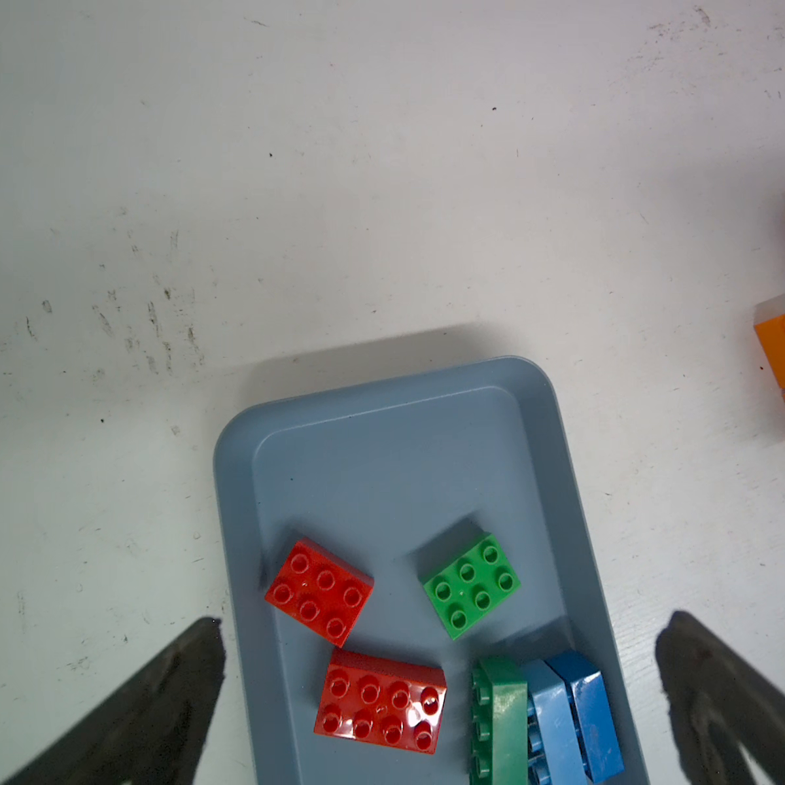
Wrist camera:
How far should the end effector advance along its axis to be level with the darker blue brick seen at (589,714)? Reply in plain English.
The approach-axis offset between the TCP and the darker blue brick seen at (589,714) is 7.3 cm.
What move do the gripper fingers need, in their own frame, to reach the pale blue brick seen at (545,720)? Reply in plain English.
Your fingertips get to the pale blue brick seen at (545,720) if you move the hand 5.2 cm to the right, 16.1 cm down and 6.9 cm forward.
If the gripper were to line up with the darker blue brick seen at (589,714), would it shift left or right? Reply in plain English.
Relative to my fingers, the darker blue brick seen at (589,714) is on my right.
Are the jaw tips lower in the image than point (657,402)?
Yes.
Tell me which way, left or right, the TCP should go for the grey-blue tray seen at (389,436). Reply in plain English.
From the hand's current position, the grey-blue tray seen at (389,436) is to the left.
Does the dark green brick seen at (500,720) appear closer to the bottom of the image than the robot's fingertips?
Yes.
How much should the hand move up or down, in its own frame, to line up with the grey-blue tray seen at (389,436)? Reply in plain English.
The up/down move of the end effector in its own frame that lines it up with the grey-blue tray seen at (389,436) is 6.1 cm down.
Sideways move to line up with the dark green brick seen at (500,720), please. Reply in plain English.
Measured sideways from the fingers, the position of the dark green brick seen at (500,720) is 2.8 cm to the right.
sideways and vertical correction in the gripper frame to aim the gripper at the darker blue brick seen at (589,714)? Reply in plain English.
To line the gripper up with the darker blue brick seen at (589,714) in its own frame, it should move 7.6 cm to the right and 16.3 cm down.
